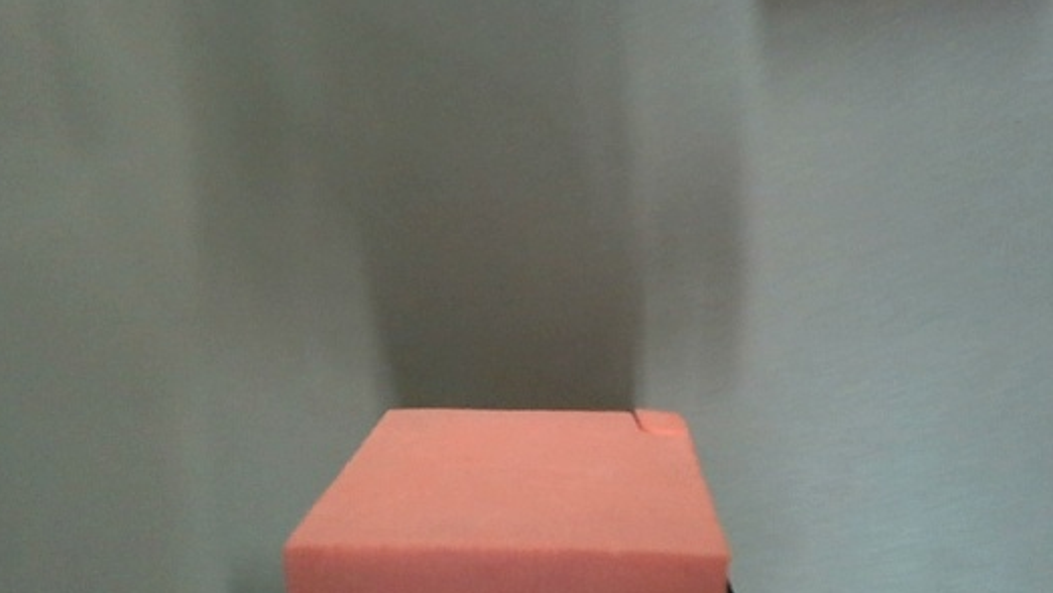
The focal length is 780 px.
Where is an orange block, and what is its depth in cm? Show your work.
Position in the image: (511, 575)
Endpoints: (287, 587), (725, 587)
Size in pixels = 725 − 287 = 438 px
Real size ≈ 6.1 cm
Distance from the camera = focal length × real size / size in pixels = 780 × 6.1 / 438 = 10.9 cm
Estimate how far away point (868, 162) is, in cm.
19.1
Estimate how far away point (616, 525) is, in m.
0.11
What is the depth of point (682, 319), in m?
0.20
